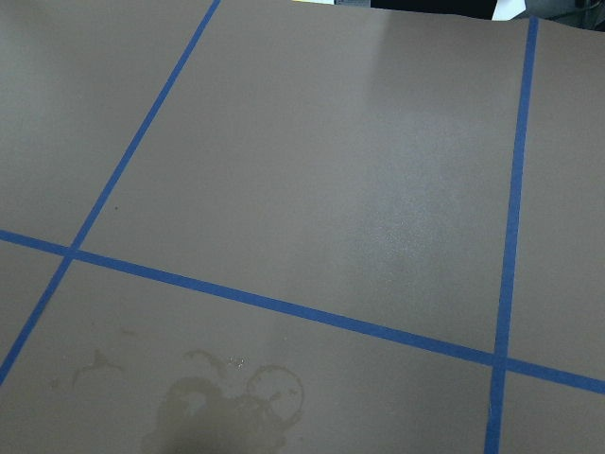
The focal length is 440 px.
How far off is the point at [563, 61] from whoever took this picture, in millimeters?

477 mm

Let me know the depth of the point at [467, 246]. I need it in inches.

15.4 in

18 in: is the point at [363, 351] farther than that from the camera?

no

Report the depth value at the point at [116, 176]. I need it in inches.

18.2 in

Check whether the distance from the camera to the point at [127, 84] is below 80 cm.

yes

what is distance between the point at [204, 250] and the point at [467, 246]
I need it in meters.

0.242 m

